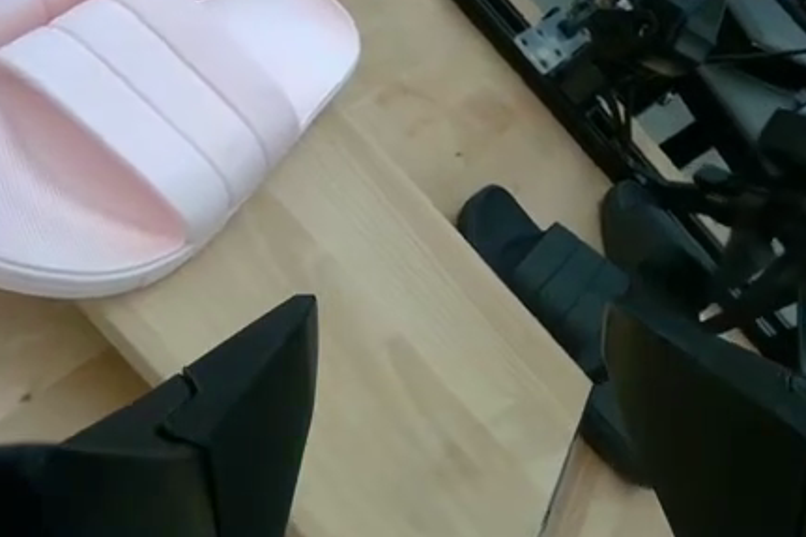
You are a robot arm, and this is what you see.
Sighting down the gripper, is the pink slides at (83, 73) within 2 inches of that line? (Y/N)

N

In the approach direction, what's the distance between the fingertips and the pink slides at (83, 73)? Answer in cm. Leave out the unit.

12.0

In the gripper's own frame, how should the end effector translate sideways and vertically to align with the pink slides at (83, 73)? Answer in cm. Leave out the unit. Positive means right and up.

(-12.5, 2.8)

